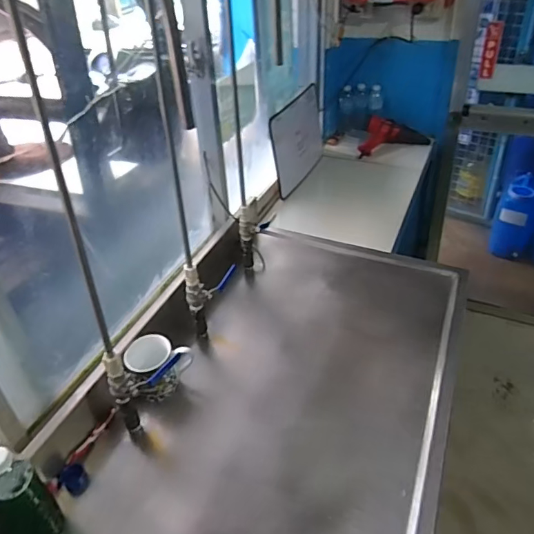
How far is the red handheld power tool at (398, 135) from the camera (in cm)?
183.2
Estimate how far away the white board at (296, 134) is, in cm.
165.0
